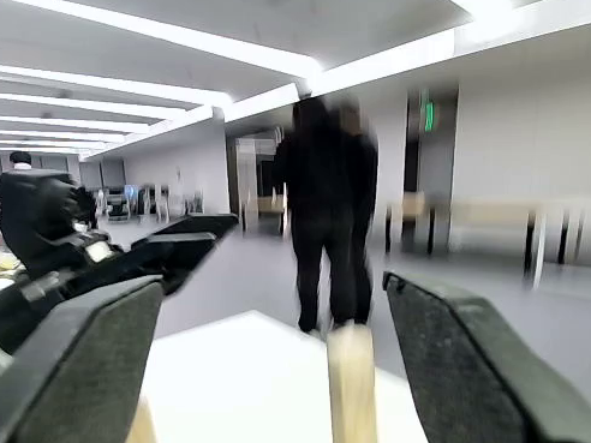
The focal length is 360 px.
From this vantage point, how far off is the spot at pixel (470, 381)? The spot at pixel (470, 381) lies at roughly 0.063 m from the camera.
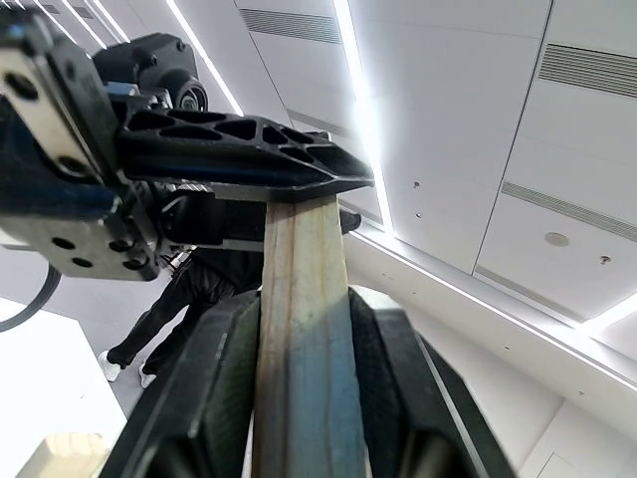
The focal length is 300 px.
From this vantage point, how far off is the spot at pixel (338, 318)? The spot at pixel (338, 318) lies at roughly 0.094 m from the camera.
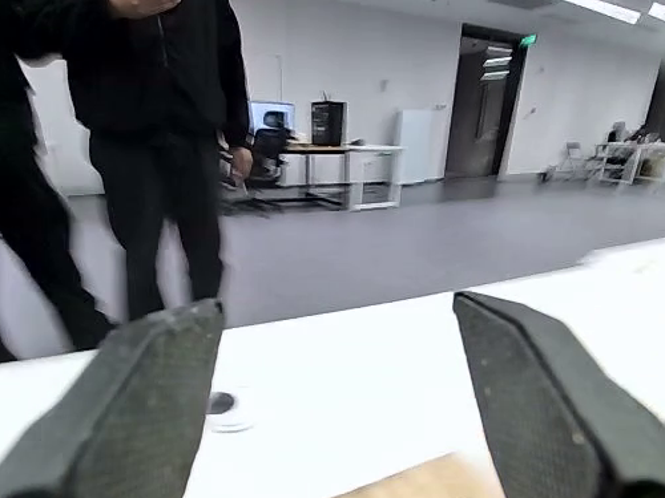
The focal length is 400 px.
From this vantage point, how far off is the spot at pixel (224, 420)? The spot at pixel (224, 420) lies at roughly 0.317 m from the camera.
